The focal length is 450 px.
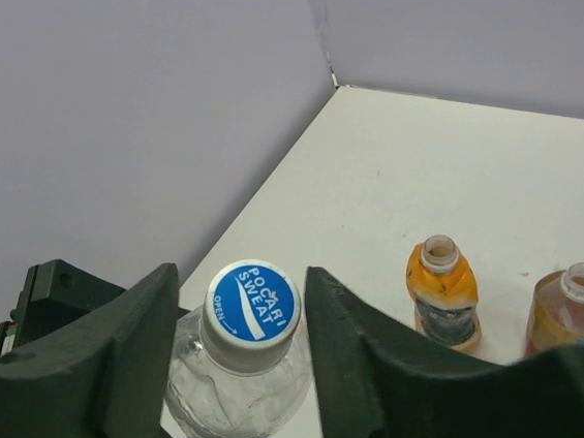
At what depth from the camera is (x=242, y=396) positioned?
160mm

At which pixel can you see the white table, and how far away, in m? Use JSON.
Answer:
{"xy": [455, 175], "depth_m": 0.712}

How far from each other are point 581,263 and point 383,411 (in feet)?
1.285

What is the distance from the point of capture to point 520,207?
0.644m

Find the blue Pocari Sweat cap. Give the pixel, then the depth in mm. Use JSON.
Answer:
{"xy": [253, 313], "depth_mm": 130}

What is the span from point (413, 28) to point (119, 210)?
0.544m

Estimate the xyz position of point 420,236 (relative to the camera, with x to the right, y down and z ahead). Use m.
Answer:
(0.183, 0.024, 0.666)

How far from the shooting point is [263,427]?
0.590ft

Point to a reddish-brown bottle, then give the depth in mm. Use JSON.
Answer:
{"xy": [577, 315], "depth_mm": 394}

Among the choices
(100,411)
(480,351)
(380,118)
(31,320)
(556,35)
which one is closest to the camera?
(100,411)

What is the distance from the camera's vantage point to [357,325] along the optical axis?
0.093 m

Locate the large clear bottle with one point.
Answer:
(233,398)

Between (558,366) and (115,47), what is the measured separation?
607 millimetres

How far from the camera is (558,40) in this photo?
633 mm

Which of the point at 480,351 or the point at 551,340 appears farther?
the point at 480,351

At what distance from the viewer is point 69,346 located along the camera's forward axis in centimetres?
7.5

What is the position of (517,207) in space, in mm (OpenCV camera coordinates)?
(308, -17, 645)

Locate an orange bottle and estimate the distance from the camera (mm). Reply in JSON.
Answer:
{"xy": [441, 296], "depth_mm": 415}

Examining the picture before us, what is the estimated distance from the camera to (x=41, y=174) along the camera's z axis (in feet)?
1.696

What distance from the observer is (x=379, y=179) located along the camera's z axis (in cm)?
75.5

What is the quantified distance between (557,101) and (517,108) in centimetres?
5.8

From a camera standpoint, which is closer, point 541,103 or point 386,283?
point 386,283
